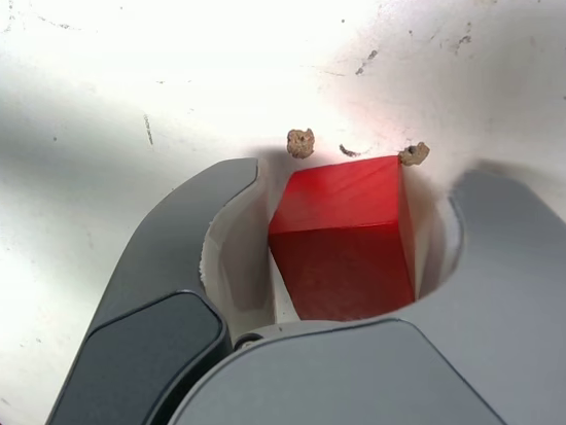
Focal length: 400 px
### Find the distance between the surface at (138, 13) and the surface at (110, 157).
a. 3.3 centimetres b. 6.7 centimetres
b. 6.7 centimetres

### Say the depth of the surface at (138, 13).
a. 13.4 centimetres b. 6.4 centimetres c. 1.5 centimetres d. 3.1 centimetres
a. 13.4 centimetres

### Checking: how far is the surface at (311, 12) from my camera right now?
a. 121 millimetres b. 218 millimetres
a. 121 millimetres

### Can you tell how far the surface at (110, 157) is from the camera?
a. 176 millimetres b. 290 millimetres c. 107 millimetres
a. 176 millimetres

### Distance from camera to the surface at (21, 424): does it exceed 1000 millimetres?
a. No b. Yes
a. No

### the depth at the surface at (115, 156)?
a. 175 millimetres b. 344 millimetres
a. 175 millimetres

